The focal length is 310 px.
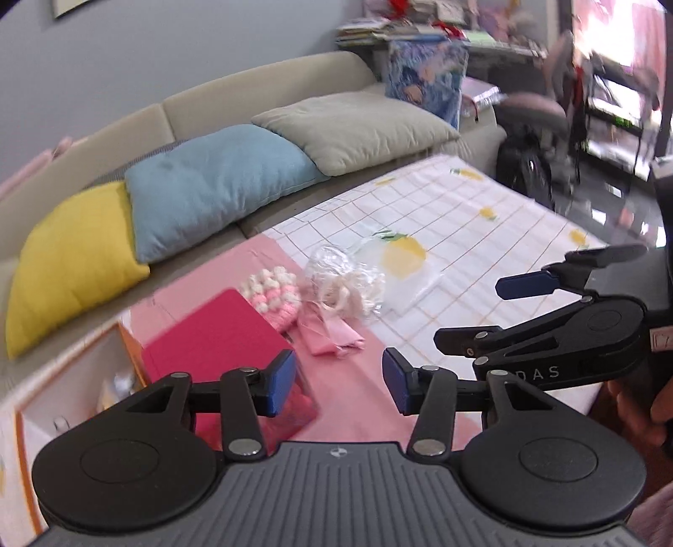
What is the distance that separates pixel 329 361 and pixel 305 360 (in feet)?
0.10

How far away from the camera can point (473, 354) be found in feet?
0.52

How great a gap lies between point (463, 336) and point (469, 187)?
1.762 feet

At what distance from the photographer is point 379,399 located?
31.2cm

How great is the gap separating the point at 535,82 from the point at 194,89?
192.2 centimetres

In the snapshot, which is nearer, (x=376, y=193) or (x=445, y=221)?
(x=445, y=221)

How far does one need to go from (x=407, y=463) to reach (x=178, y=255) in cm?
60.2

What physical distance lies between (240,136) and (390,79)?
619 mm

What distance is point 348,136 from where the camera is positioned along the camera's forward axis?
64.1 centimetres

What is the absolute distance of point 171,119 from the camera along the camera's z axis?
0.94 meters

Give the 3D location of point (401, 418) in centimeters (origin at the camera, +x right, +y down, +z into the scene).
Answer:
(6.4, 13.9, 29.3)

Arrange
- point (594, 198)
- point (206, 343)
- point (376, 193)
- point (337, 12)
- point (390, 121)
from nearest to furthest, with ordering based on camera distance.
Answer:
point (206, 343)
point (376, 193)
point (390, 121)
point (337, 12)
point (594, 198)

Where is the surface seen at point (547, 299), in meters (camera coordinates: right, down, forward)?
(0.293, 0.025, 0.368)

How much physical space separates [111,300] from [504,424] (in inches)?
25.24

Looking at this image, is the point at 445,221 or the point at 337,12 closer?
the point at 445,221

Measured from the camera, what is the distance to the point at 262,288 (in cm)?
40.7

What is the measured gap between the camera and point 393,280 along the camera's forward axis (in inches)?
17.15

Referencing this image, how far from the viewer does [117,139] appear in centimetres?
85.9

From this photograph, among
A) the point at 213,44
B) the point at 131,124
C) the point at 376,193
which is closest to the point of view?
the point at 376,193

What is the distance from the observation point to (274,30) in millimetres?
1087

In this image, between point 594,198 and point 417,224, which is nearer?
point 417,224

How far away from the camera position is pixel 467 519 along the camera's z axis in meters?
0.04

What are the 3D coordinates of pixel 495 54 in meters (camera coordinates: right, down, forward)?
(0.751, -1.085, 1.062)
